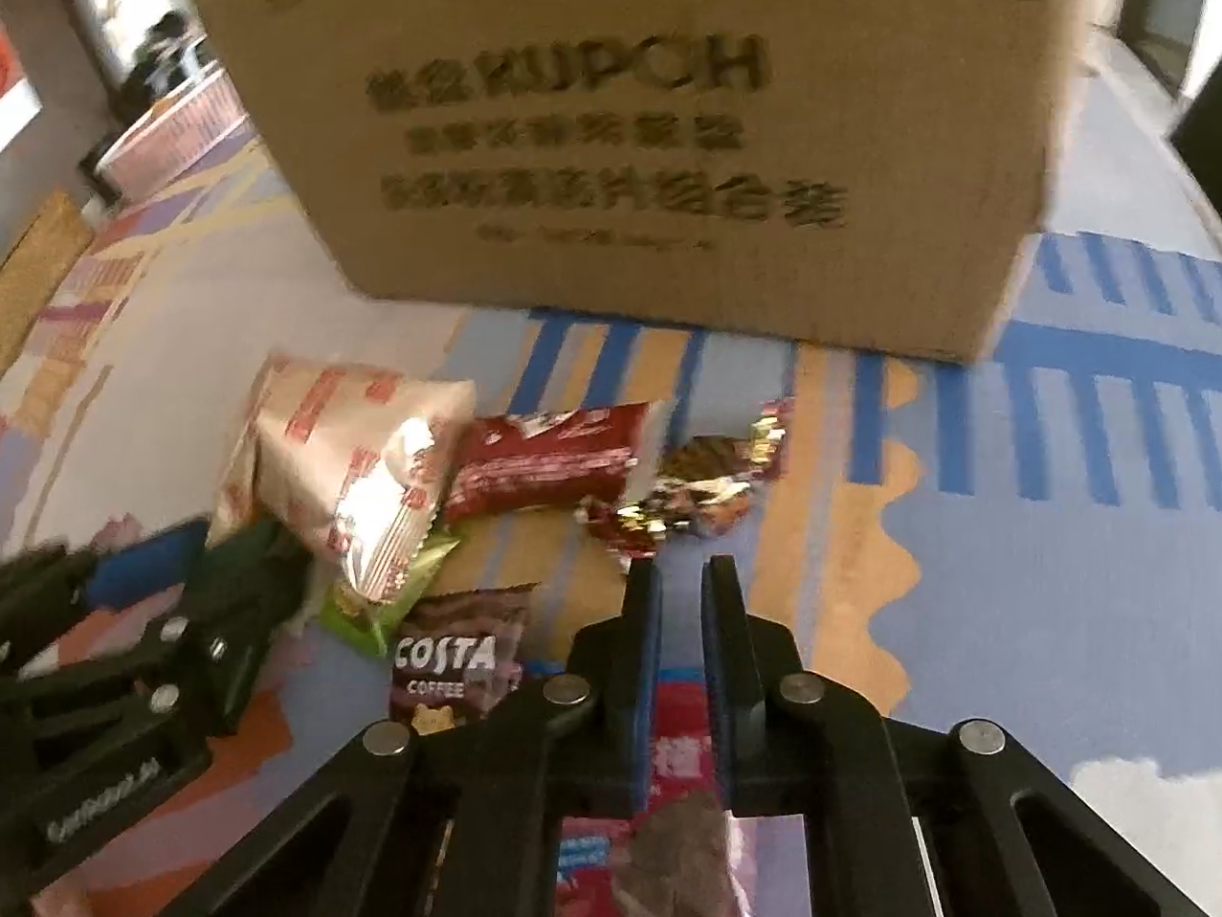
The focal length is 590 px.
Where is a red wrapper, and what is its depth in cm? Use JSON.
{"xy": [588, 453], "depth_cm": 14.0}
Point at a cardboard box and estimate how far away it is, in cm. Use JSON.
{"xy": [717, 43], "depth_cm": 9.6}
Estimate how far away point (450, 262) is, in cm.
17.9
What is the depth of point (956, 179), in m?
0.105
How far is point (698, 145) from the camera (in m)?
0.119
